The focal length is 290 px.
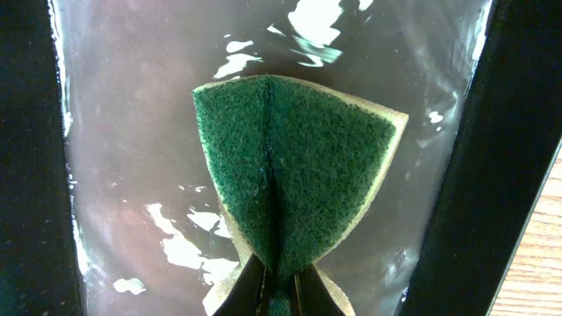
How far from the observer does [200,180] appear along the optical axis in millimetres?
133

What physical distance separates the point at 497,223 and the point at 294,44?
101 mm

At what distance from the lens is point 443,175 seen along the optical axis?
12.9 centimetres

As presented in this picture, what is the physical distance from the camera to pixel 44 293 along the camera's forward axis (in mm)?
130

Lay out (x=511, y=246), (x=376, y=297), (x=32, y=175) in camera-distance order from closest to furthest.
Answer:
(x=511, y=246) < (x=32, y=175) < (x=376, y=297)

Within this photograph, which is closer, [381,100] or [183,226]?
[381,100]

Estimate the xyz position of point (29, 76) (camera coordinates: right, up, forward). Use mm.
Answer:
(-96, 31, 109)

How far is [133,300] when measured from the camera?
15.5 centimetres

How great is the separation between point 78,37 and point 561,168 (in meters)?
0.218

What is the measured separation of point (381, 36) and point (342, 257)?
10.4 centimetres

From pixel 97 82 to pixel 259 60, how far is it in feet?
0.230

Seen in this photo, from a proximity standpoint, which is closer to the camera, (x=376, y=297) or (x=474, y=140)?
(x=474, y=140)

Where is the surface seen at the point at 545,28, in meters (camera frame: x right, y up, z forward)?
(0.086, 0.041, 0.092)

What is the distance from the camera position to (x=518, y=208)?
9.4 cm

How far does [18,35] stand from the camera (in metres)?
0.103

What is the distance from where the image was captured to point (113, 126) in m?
0.126

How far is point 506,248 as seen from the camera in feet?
0.320

